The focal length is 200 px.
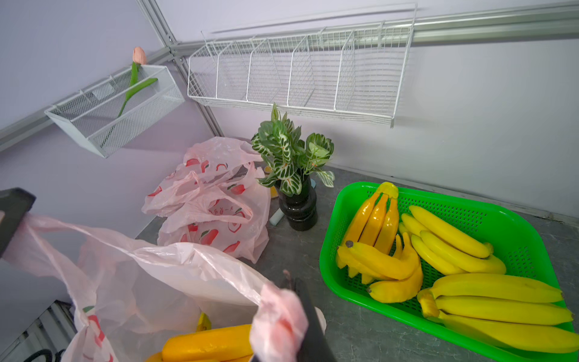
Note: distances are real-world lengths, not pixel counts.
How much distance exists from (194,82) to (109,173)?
16.18 inches

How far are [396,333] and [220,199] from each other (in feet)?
1.756

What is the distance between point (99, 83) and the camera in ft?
1.784

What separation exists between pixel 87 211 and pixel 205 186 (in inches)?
13.41

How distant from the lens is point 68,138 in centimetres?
54.1

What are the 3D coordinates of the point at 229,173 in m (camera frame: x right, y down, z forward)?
(-0.218, -0.009, 0.723)

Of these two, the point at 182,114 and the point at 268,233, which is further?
the point at 182,114

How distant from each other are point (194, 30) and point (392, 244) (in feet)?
2.622

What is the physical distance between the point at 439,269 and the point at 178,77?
3.113 feet

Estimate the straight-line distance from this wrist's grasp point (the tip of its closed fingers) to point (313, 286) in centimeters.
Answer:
43.8

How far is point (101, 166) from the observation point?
0.616 meters

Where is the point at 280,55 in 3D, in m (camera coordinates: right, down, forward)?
(-0.027, -0.302, 0.548)

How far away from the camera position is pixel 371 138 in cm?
59.7

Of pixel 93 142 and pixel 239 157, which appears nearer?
pixel 93 142

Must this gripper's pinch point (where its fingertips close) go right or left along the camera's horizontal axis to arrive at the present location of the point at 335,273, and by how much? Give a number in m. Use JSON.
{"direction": "right", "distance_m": 0.096}

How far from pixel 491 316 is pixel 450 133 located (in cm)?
34.8

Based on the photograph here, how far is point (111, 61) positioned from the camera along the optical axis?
1.892 feet

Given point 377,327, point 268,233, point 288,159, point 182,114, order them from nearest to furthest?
point 288,159, point 377,327, point 268,233, point 182,114

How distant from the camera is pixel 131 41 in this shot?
1.980 ft

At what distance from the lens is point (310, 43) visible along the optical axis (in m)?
0.478

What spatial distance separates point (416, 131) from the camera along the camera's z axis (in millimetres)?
519

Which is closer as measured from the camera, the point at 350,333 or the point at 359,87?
the point at 350,333

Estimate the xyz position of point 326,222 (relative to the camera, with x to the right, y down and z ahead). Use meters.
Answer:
(0.103, 0.125, 0.586)

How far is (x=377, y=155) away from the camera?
24.59 inches

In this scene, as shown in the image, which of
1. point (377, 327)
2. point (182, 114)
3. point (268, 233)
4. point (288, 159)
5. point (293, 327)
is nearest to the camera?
point (293, 327)

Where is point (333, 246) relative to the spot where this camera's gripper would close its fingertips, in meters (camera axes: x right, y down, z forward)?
(0.094, 0.097, 0.362)

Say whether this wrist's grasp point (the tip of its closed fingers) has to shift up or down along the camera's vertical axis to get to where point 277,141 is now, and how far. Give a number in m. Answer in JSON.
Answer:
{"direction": "up", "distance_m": 0.116}
